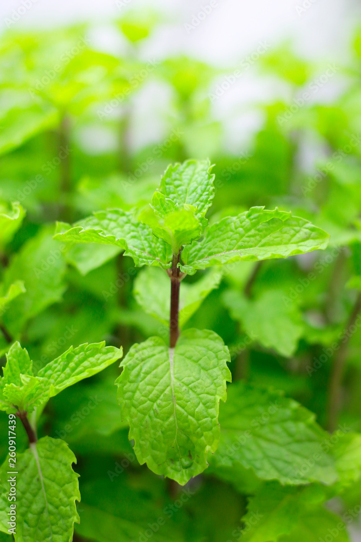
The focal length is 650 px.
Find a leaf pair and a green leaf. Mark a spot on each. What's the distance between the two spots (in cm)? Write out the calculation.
Leaf pair: at (191, 223), depth ≈ 19.3 cm
Green leaf: at (175, 401), depth ≈ 19.1 cm
Gap in the image plane ≈ 5.3 cm
Depth gap = 19.3 - 19.1 = 0.2 cm
Total distance = sqrt(gap in the image plane^2 + depth gap^2) = sqrt(5.3^2 + 0.2^2) = 5.3 cm
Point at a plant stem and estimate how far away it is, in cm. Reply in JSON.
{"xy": [65, 165], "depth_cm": 32.6}
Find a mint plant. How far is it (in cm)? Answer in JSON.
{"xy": [197, 355], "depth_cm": 20.1}
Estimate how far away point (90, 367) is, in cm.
19.1
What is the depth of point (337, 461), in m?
0.229
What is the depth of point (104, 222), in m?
0.210
